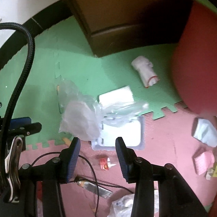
> I'd like the distance from the camera to the rolled white wrapper near (x=145, y=73). No need to be exact.
Close to 23 cm.
> please estimate depth for the small red packet near (x=104, y=164)
No need to be exact.
It's roughly 22 cm from the lens.
> What's the camera's distance to the white plastic tray near (x=124, y=133)? No need to be exact.
Roughly 23 cm from the viewpoint.
> Compute the depth of point (x=60, y=67) in camera coordinates. No need to be exact.
30 cm or so.
